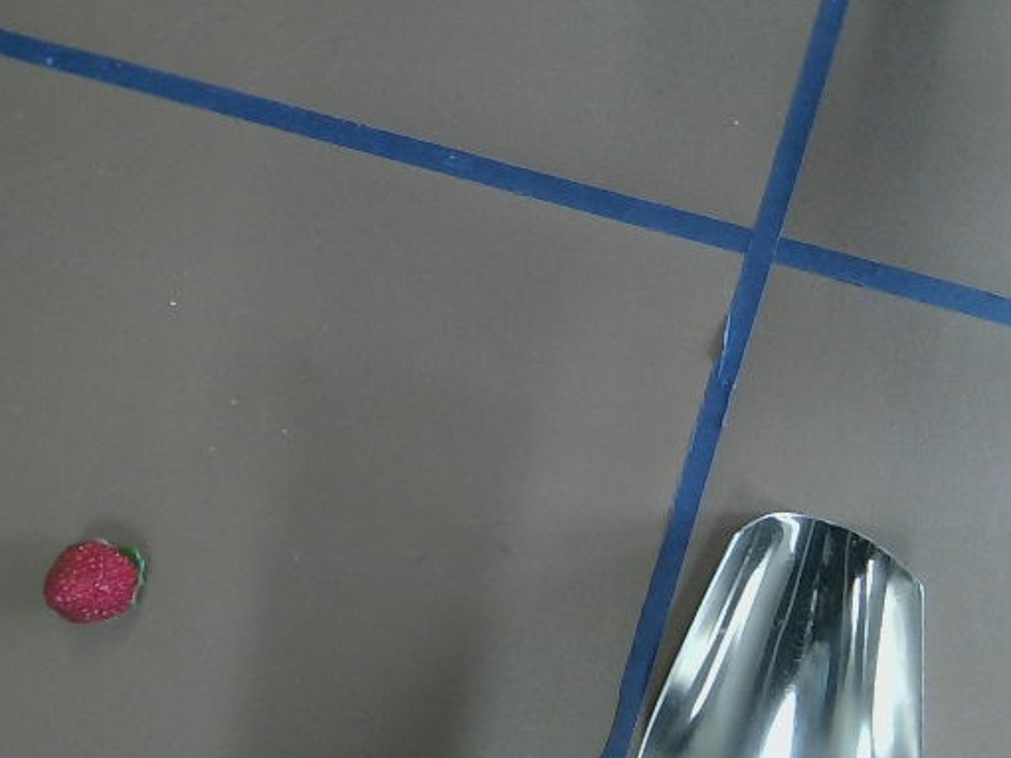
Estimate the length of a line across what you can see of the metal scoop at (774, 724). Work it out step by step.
True size ≈ 9.8 cm
Edge pixels: (647, 724), (920, 724)
Size in pixels = 920 - 647 = 273 px
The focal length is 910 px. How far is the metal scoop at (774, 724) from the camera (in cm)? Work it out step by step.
Depth = focal length × true size / size in pixels = 910 × 9.8 / 273 = 32.7 cm
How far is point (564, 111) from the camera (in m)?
0.35
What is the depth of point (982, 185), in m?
0.34
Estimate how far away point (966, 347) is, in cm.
34.1
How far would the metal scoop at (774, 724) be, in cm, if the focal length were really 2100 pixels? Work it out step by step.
Depth = focal length × true size / size in pixels = 2100 × 9.8 / 273 = 75.4 cm
